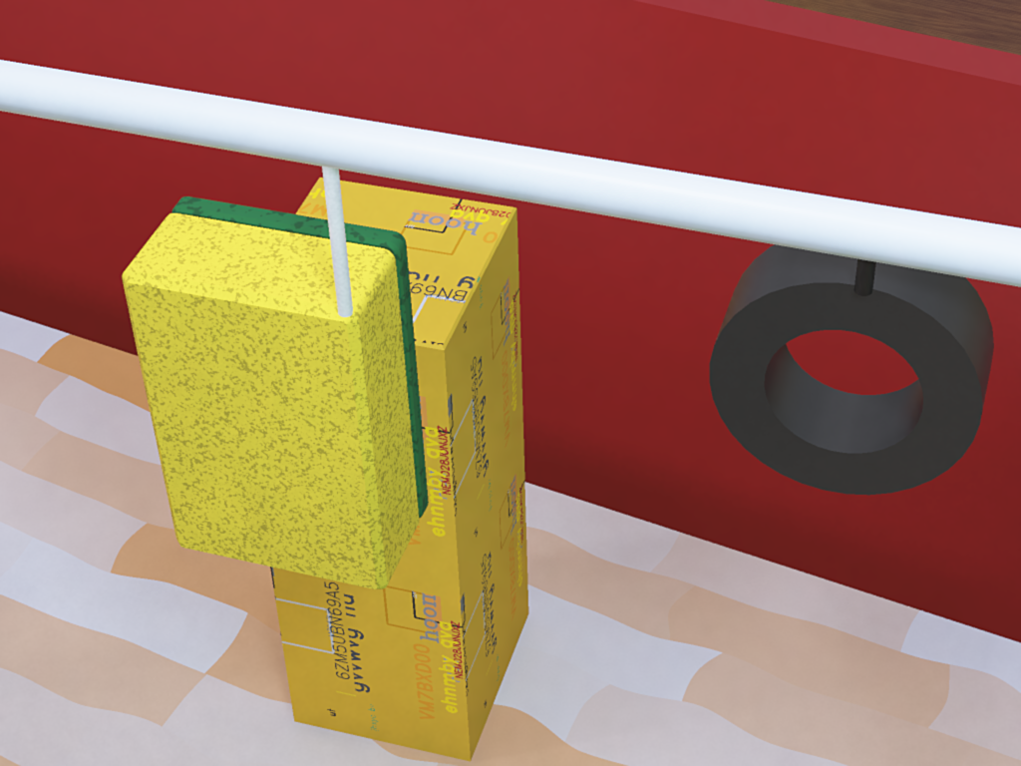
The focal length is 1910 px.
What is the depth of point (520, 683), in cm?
70.0
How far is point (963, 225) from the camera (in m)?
0.348
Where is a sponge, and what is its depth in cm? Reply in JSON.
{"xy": [281, 389], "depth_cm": 43.2}
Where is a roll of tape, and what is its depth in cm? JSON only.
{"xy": [841, 423], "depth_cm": 40.0}
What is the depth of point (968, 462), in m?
0.788
